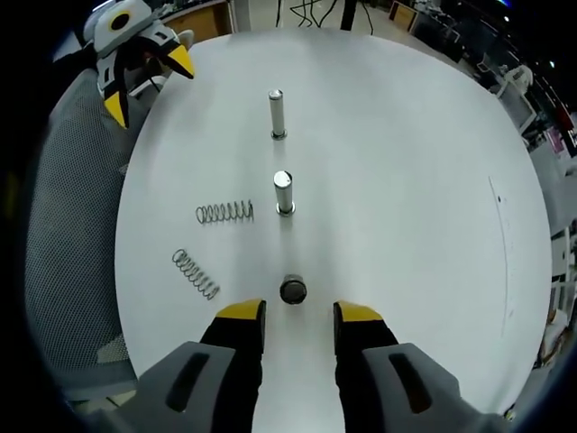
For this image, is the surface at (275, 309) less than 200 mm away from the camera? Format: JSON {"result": true}
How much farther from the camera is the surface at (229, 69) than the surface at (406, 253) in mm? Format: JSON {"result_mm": 66}
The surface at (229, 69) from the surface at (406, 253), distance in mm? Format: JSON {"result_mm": 361}
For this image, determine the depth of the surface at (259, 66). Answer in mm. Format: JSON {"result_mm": 229}
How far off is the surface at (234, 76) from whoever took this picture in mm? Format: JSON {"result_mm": 222}
